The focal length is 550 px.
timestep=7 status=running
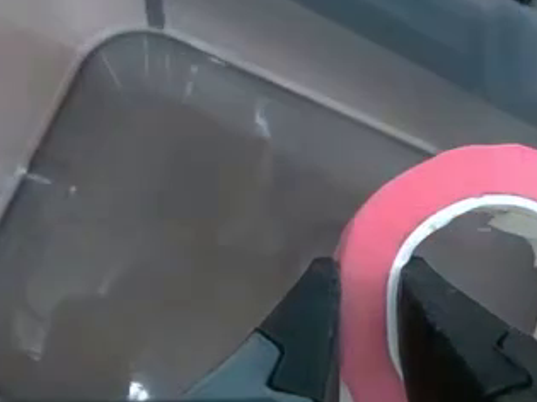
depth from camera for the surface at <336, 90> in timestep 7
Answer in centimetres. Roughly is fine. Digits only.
19
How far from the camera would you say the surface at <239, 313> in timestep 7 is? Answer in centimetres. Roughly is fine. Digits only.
18
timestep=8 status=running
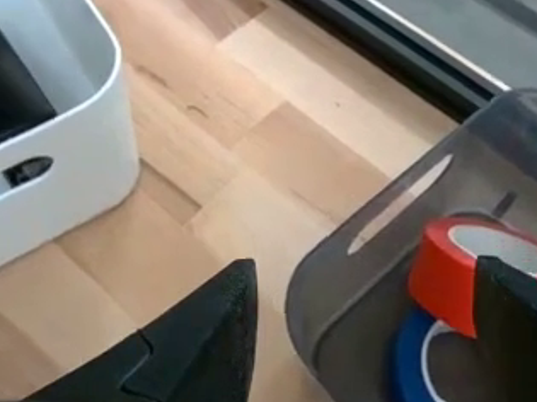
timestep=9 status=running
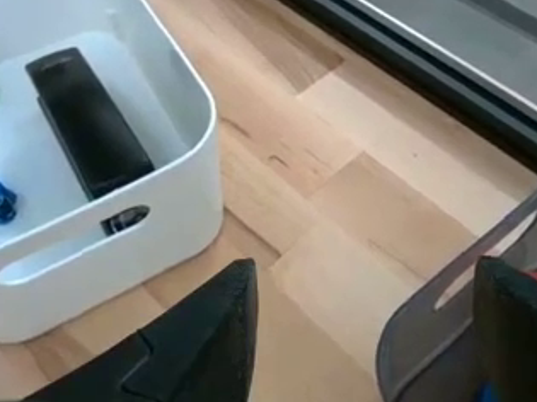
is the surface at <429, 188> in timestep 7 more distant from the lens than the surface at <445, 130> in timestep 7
no
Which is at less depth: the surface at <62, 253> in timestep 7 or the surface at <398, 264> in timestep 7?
surface at <398, 264> in timestep 7
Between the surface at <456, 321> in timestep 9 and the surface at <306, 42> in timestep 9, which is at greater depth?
surface at <306, 42> in timestep 9
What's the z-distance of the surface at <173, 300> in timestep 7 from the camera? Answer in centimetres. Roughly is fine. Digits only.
18
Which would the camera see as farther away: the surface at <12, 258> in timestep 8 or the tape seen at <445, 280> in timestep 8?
surface at <12, 258> in timestep 8
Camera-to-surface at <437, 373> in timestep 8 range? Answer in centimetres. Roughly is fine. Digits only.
22
